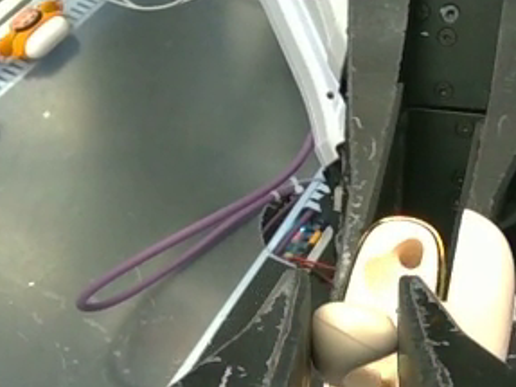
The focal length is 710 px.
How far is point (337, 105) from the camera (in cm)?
49.2
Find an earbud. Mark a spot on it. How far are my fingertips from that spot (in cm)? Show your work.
Where the fingertips would meet: pixel (356, 288), depth ≈ 14.9 cm
Earbud: pixel (351, 333), depth ≈ 13.6 cm
Forward = object depth - fingertip depth = 13.6 - 14.9 = -1.3 cm
Right of the fingertips ≈ -0.1 cm
Down from the fingertips ≈ 0.7 cm
Straight-line distance = √(forward² + right² + down²) = √((-1.3)² + (-0.1)² + 0.7²) = 1.5 cm
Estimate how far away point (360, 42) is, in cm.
22.4
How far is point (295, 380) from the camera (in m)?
0.101
